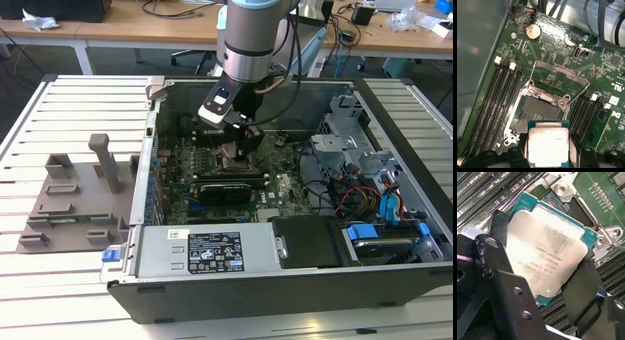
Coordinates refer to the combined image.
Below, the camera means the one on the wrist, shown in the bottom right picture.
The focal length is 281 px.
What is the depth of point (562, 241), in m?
0.139
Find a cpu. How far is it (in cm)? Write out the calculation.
Position in the image: (541, 245)
Edge pixels: (508, 222), (572, 273)
Span in pixels = sqrt((572 - 508)^2 + (273 - 222)^2) = 82 px
Real span ≈ 4.3 cm
Distance = focal length * real span / span in pixels = 281 * 4.3 / 82 = 14.7 cm
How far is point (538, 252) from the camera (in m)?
0.141
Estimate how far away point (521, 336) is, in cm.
6.9
